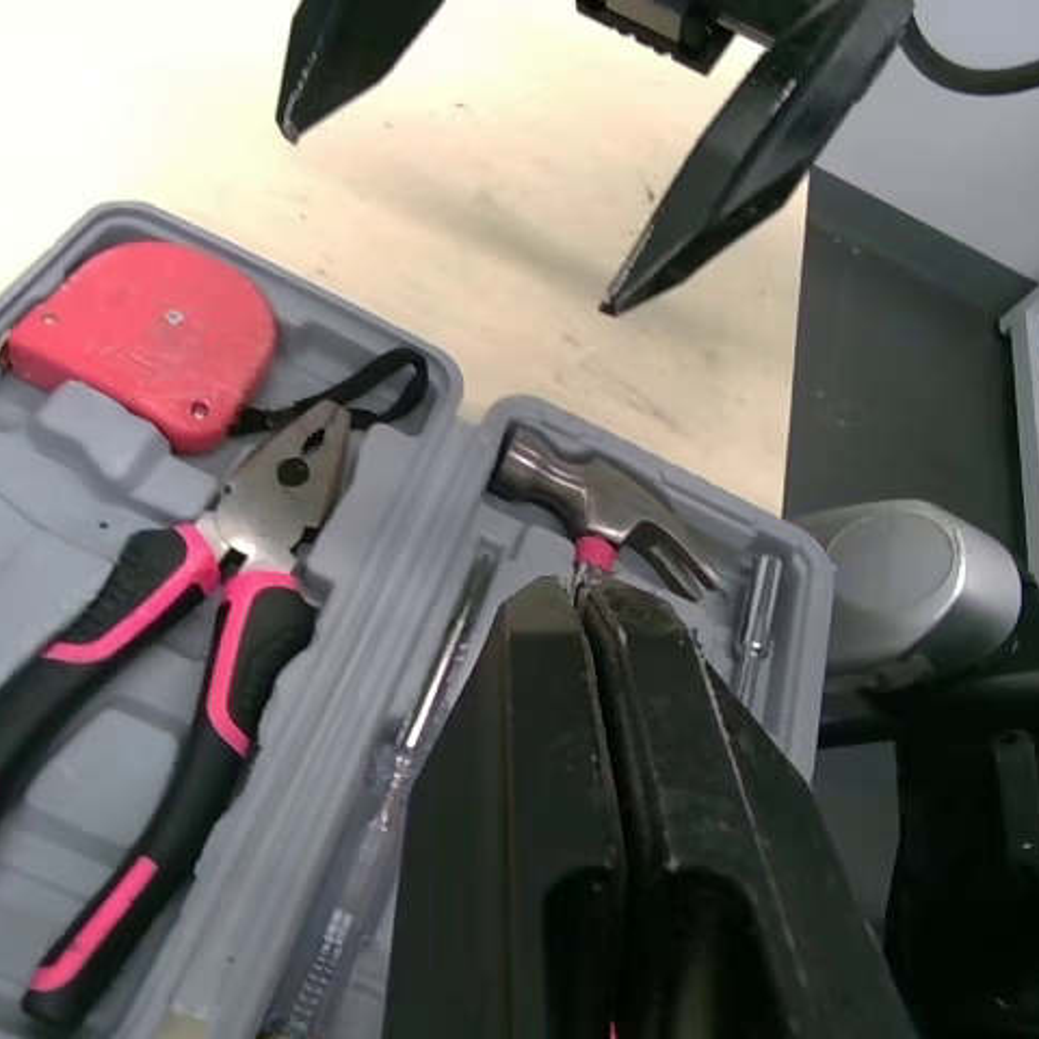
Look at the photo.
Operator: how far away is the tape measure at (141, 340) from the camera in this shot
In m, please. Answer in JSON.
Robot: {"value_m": 0.220}
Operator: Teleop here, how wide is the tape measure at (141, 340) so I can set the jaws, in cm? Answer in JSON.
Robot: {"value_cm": 5.7}
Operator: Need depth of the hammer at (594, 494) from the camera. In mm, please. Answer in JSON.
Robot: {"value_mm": 248}
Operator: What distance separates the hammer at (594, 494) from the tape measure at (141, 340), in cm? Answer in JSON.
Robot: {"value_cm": 12.9}
